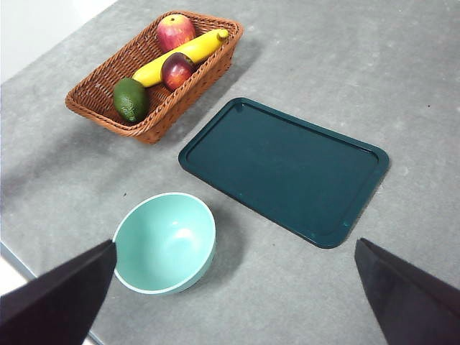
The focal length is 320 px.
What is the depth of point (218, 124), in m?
0.521
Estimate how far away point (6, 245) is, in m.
0.462
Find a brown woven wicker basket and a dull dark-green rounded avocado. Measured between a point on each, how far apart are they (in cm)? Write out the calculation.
Brown woven wicker basket: at (101, 98), depth ≈ 57.5 cm
Dull dark-green rounded avocado: at (130, 98), depth ≈ 51.9 cm
Difference in the image plane ≈ 7.0 cm
Depth difference = 57.5 − 51.9 = 5.6 cm
Total distance = √(difference in the image plane² + depth difference²) = √(7.0² + 5.6²) = 9.0 cm
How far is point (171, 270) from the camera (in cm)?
38.6
